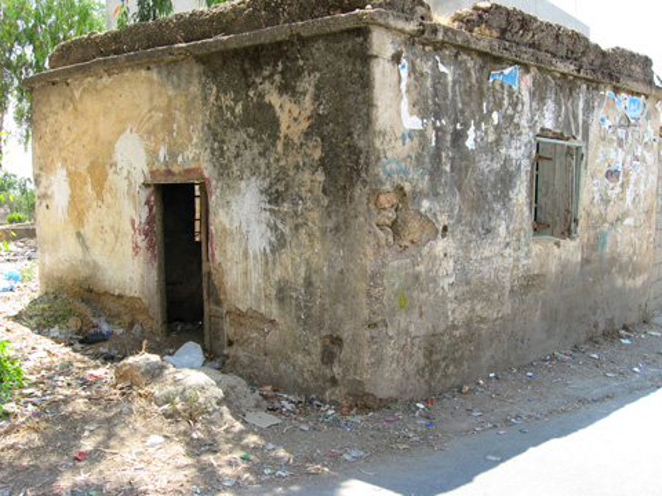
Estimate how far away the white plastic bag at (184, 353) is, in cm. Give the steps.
Edges: (163, 357), (205, 357)
Physical size ≈ 37.4 cm
Size in the image = 205 - 163 = 42 px
Focal length ≈ 570 px
Depth = focal length · physical size / size in the image = 570 · 37.4 / 42 = 507.6 cm
